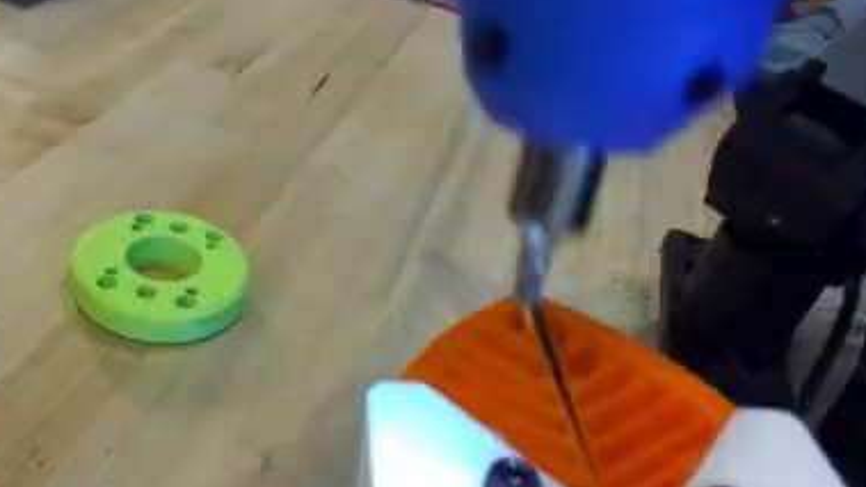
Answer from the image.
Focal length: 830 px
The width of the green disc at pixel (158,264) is 85 mm.
